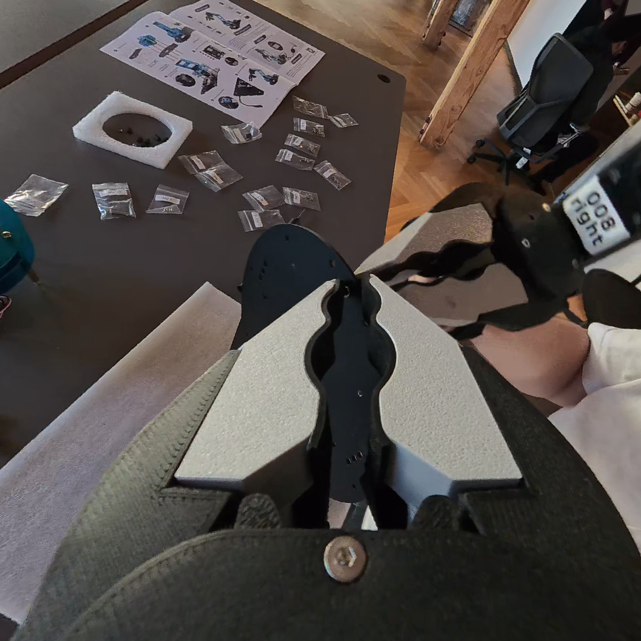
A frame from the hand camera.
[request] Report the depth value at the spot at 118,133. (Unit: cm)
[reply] 54.6 centimeters
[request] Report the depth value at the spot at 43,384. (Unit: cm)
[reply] 36.2 centimeters
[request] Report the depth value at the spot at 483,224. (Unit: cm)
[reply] 19.0 centimeters
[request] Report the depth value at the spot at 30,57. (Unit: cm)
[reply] 57.4 centimeters
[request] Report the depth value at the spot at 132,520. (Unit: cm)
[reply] 6.3 centimeters
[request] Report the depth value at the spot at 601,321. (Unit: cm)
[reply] 161.7 centimeters
